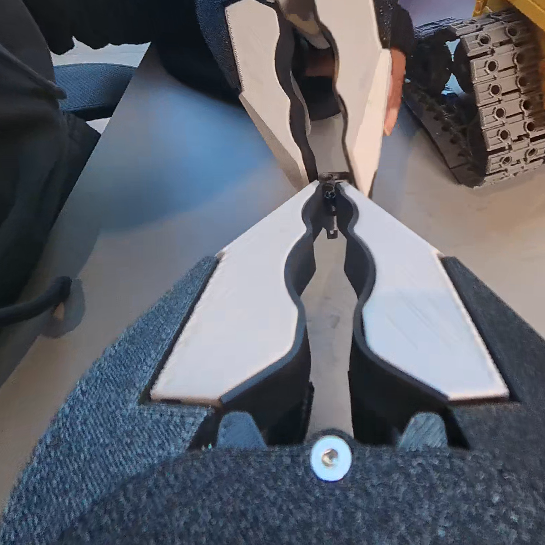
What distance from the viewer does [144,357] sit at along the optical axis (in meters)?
0.08

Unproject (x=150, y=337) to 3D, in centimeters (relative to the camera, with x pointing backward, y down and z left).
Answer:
(-8.2, 1.2, 2.3)

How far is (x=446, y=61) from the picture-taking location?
0.21 m

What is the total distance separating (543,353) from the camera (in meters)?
0.07

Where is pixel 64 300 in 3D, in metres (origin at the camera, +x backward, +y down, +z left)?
(-0.229, 0.011, 0.110)

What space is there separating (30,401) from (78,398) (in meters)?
0.16

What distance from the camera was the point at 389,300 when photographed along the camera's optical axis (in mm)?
80

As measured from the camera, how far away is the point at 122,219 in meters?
0.25

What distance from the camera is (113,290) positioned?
22.6cm

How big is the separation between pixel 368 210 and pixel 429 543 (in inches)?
3.21

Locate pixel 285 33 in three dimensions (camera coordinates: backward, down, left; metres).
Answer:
(-0.154, -0.110, -0.007)

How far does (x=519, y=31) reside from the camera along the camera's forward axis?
150 mm

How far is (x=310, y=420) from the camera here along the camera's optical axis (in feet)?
0.57

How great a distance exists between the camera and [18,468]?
0.644 ft
